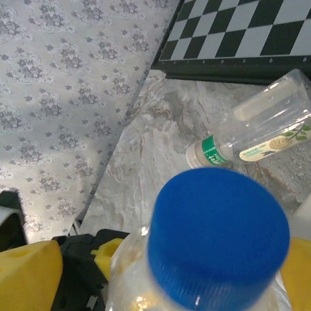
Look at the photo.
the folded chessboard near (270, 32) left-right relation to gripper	Right.
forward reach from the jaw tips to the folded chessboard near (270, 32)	26 centimetres.
